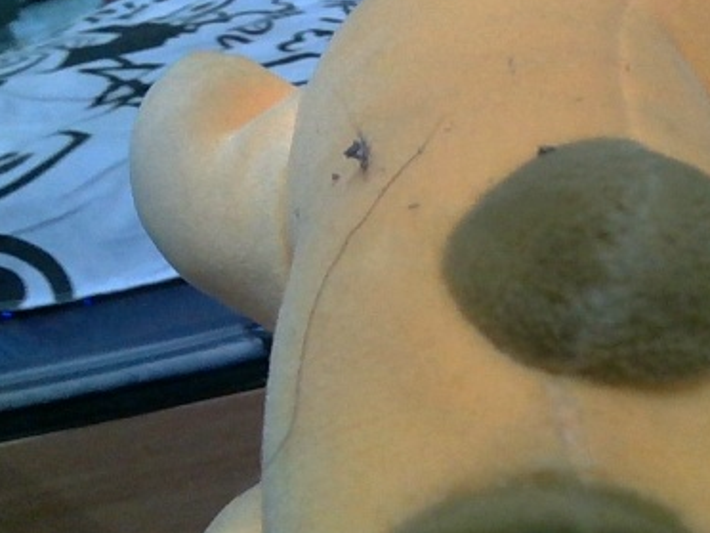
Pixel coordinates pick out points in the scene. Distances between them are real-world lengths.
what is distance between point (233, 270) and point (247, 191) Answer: About 13 millimetres
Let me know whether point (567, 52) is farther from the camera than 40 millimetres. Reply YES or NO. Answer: YES
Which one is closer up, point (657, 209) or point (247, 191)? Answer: Point (657, 209)
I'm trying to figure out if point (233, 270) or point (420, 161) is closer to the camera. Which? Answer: Point (420, 161)
